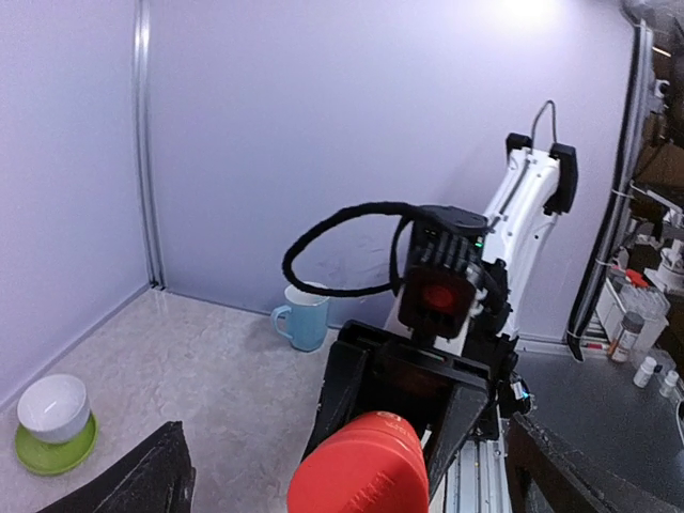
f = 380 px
I need to know which of the spot at x=488, y=472 and the spot at x=385, y=53 is farther from the camera.
=> the spot at x=385, y=53
I need to know which of the spot at x=311, y=92 and the spot at x=181, y=219 is farther from the camera.
=> the spot at x=181, y=219
What distance is there between the spot at x=311, y=92 and the spot at x=78, y=146? [metres]
=> 0.476 m
Can you tell how far the spot at x=78, y=146 is from the camera? [metres]
=> 0.596 m
what depth is the spot at x=279, y=385 at
[metres]
=> 0.602 m
Say the depth of the spot at x=648, y=340. [metres]
=> 0.659 m
